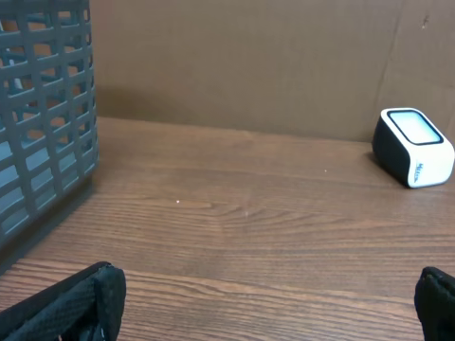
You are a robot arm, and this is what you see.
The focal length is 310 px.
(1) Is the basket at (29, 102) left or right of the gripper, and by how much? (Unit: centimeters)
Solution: left 21.1 centimeters
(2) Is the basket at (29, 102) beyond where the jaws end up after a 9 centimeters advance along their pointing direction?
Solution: yes
